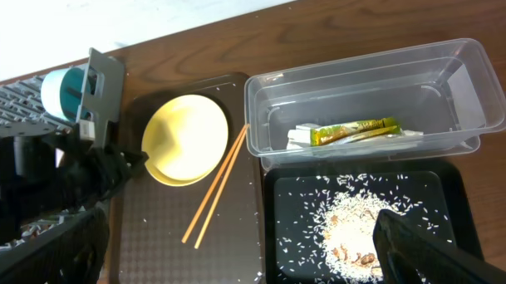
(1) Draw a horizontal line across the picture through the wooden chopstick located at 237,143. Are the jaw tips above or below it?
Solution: The jaw tips appear below the wooden chopstick located at 237,143 in the picture.
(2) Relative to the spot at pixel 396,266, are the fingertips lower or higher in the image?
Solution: In the image, the fingertips appear higher than the spot at pixel 396,266.
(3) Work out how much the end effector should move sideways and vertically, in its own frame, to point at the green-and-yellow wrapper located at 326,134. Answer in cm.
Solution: It's 13.8 cm right and 10.9 cm down.
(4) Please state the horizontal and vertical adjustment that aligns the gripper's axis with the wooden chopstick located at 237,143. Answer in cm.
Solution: Shift 0.3 cm left and 15.6 cm down.
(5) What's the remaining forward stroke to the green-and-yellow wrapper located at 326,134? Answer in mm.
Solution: Roughly 317 mm ahead of the tips.
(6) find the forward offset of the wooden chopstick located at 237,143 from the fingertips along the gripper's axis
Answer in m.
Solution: Estimated 0.382 m.
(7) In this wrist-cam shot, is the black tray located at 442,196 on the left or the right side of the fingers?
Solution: My answer: right.
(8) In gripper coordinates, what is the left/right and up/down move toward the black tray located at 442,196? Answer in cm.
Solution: Shift 29.1 cm right and 16.9 cm down.
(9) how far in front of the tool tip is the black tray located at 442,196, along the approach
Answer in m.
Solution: Close to 0.240 m.
